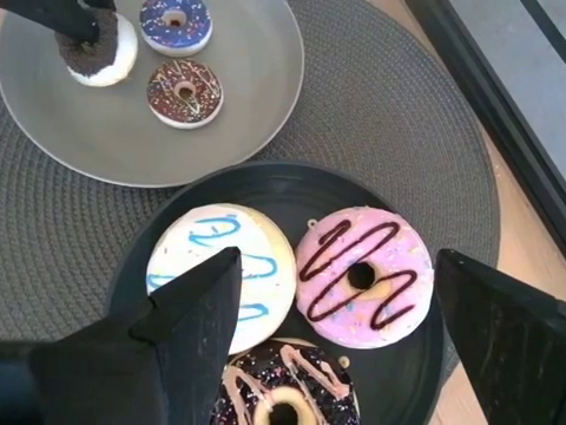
If you compare the chocolate-sprinkled donut @ (282,396) and the dark plate @ (428,355), the one nearest the gripper jaws is the chocolate-sprinkled donut.
The side of the gripper that the white donut @ (262,253) is on is the left.
Distance from the fingertips to the pink donut @ (363,278): 12.3cm.
